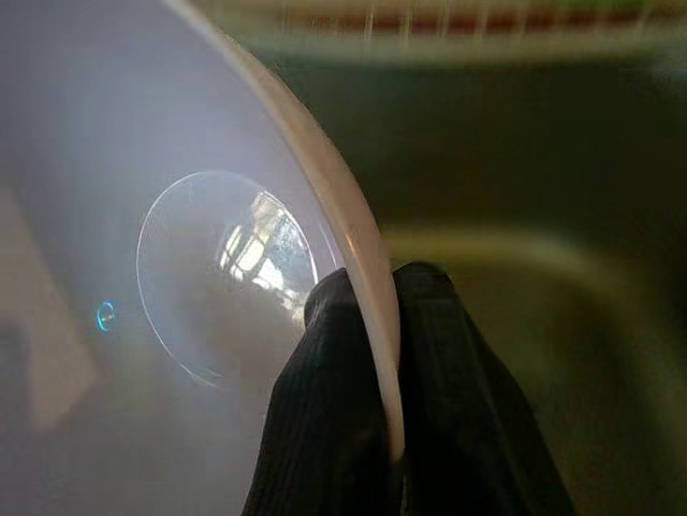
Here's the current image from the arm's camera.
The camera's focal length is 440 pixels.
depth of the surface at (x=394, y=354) Roughly 2.5 in.
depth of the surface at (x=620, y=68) Roughly 7.8 in.
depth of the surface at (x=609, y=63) Roughly 7.8 in.
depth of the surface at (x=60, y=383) Roughly 5.2 in.
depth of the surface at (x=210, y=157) Roughly 4.6 in.
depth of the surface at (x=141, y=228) Roughly 5.4 in.
